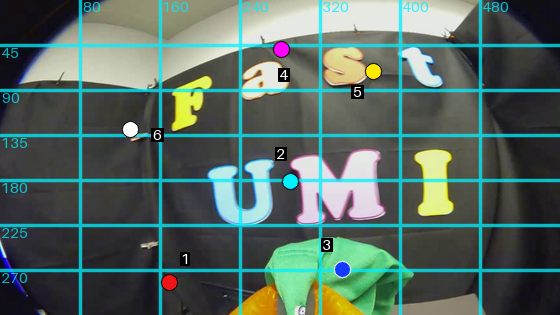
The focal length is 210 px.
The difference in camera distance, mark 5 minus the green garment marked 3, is 690 mm.
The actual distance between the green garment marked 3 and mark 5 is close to 958 mm.
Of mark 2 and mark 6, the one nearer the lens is mark 2.
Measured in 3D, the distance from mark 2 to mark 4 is 785 mm.
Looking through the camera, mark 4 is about 968 mm away.
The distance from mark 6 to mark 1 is 1080 mm.
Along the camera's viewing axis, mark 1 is 893 mm out.
